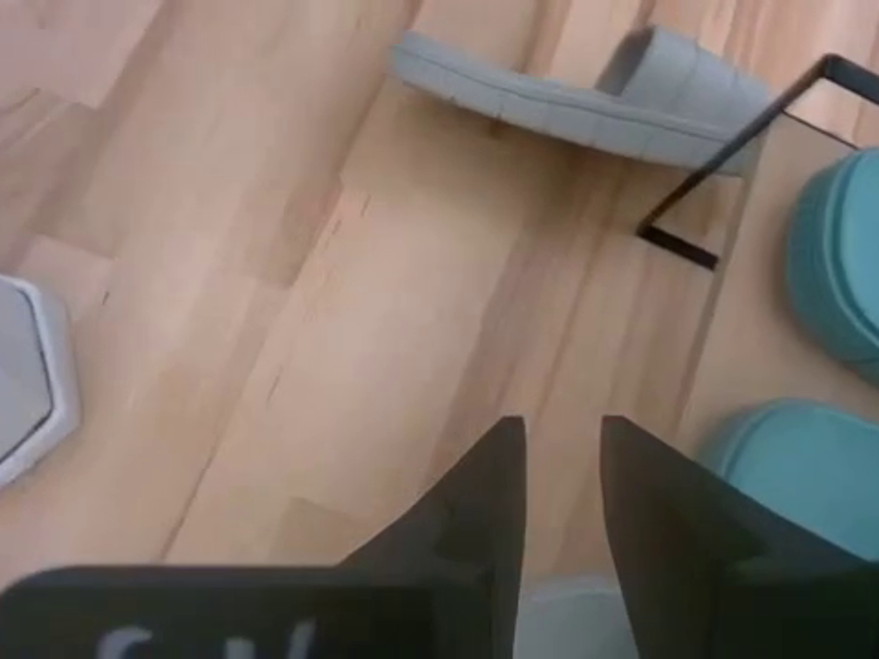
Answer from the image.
Tell me if the fingertips are on the left or right side of the resting grey slide as seen in the image.
1: left
2: right
1: left
Does forward motion of 20 inches put the gripper's fingertips on the far side of the point level with the resting grey slide?
1: No
2: Yes
2: Yes
